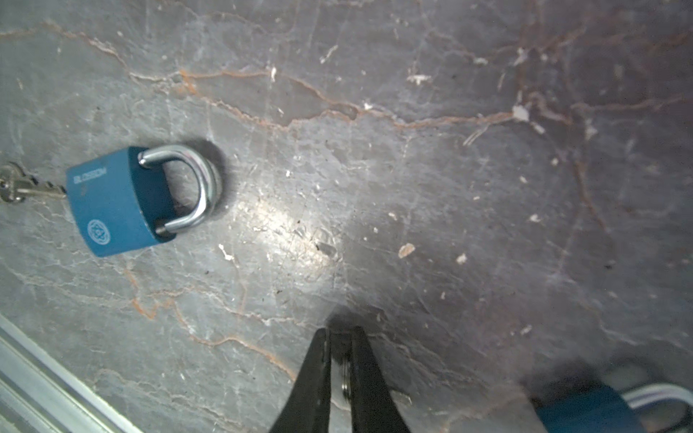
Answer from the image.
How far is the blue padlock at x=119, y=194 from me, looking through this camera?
0.092 metres

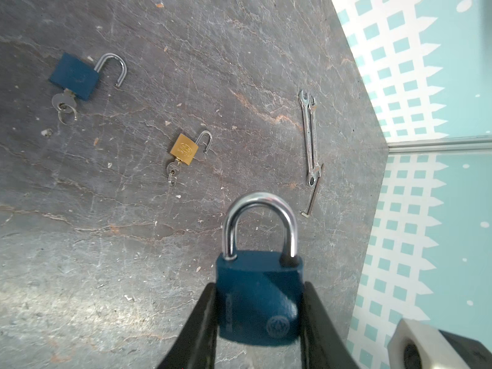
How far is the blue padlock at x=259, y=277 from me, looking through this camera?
0.084 metres

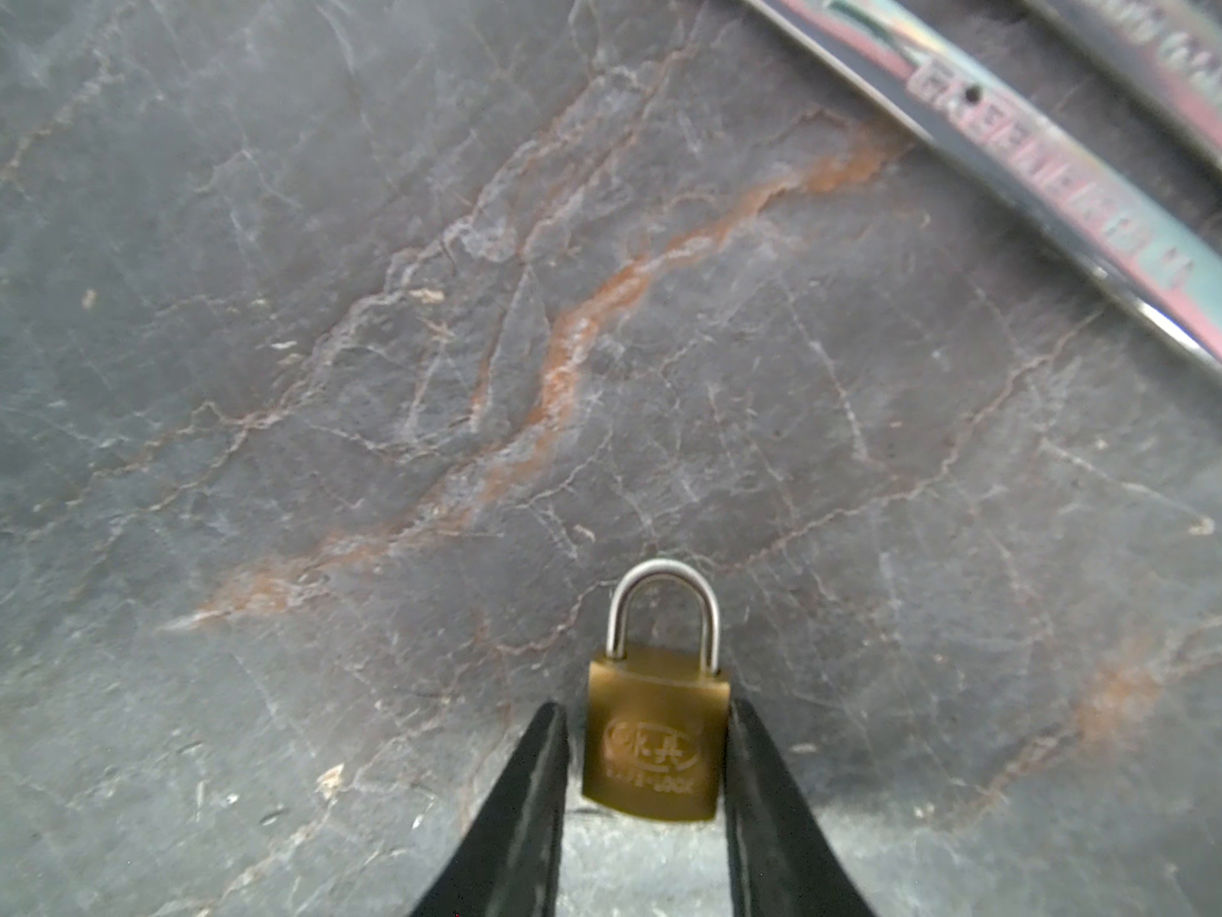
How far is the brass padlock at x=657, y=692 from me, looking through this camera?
0.090 metres

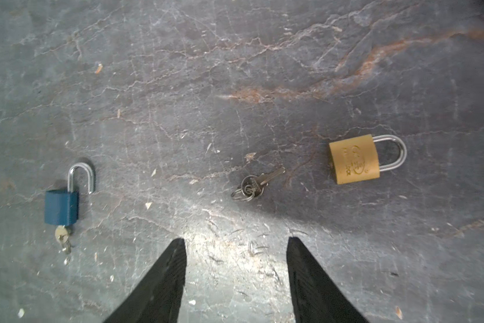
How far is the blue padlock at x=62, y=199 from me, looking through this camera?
0.159 metres

